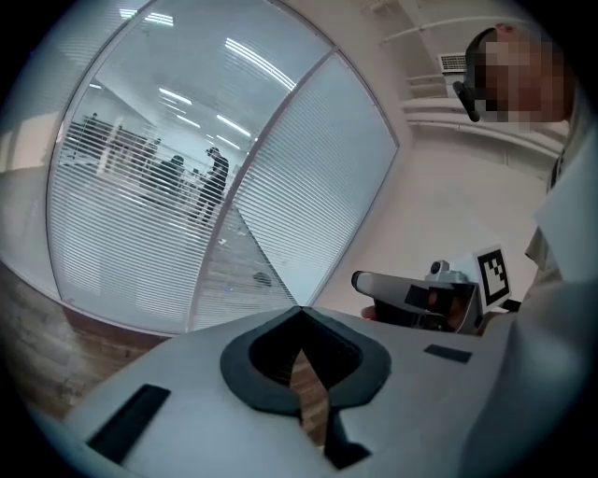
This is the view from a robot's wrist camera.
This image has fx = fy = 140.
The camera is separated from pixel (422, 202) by 116.3 centimetres.
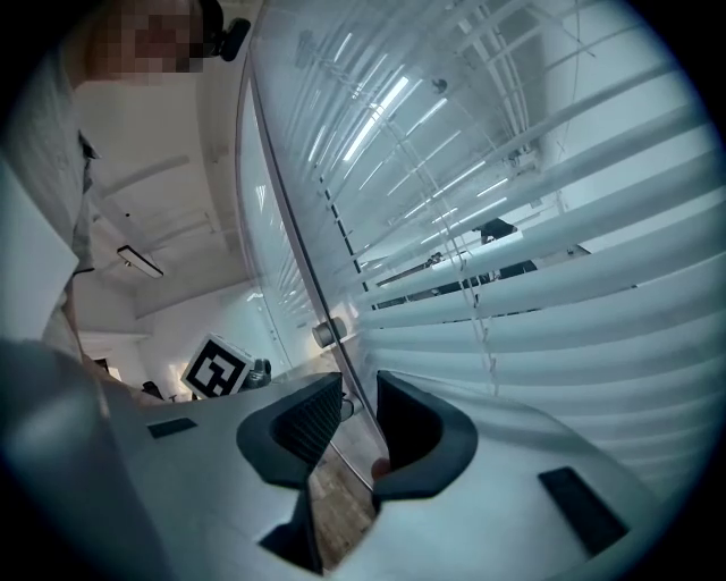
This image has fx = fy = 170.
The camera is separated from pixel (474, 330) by 10.3 centimetres.
